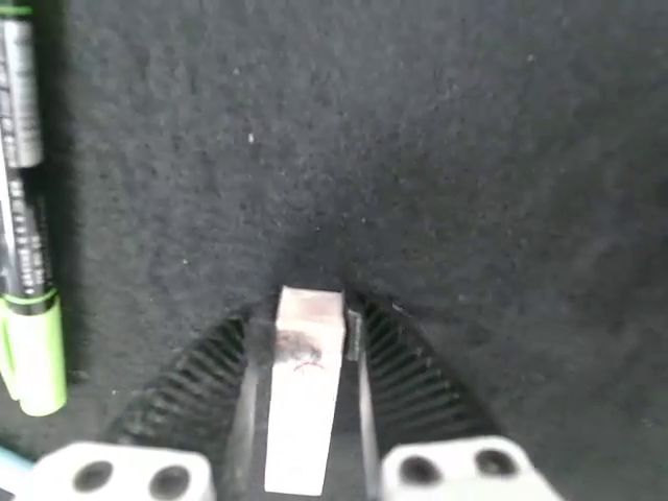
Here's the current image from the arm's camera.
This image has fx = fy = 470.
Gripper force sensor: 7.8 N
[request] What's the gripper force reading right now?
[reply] 7.8 N
[request] How much more distant than pixel [333, 92] is the small white eraser at [304, 387]? Don't use digits.
[reply] twenty-nine millimetres
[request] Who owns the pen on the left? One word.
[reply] Unknown
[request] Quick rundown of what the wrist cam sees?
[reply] A small whitish block with a dark smudge near one end sits between the two ribbed black gripper fingers, over a dark, fuzzy-looking surface. A pen or marker with a green cap lies along the left edge. Part of something light blue shows in the bottom-left corner.
[request] Along the viewing direction, how far away is pixel [130, 300]? Don't use digits.
[reply] one hundred twenty-four millimetres
[request] Judging from the image, how far is pixel [37, 143] from the green marker at [26, 209]? Don't use digits.
[reply] fifteen millimetres
